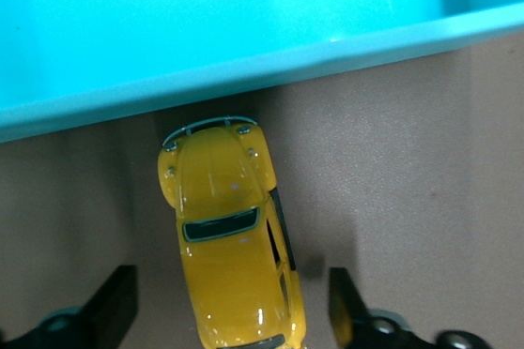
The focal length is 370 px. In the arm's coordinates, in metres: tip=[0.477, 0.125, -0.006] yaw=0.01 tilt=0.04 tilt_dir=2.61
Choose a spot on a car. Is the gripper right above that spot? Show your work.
Car: at (230, 239)
Going straight down, the gripper lands at: (233, 278)
Gap right in the image ≈ 0.002 m
Gap up in the image ≈ 0.028 m
Image right, in the arm's axes = (cos(yaw), sin(yaw)) = (cos(0.01), sin(0.01)) = (1.000, 0.010)
Image up, in the arm's axes = (-sin(yaw), cos(yaw)) = (-0.010, 1.000)
Move = gap right × image right + gap up × image up = 0.002 × (1.000, 0.010) + 0.028 × (-0.010, 1.000) = (0.002, 0.028) m
Goal = tip + move = (0.477, 0.125) + (0.002, 0.028) = (0.479, 0.153) m
Length of the move = √(0.002² + 0.028²) = 0.028 m
Lined up (within 0.02 m)? 0.028 ≥ 0.02, so no
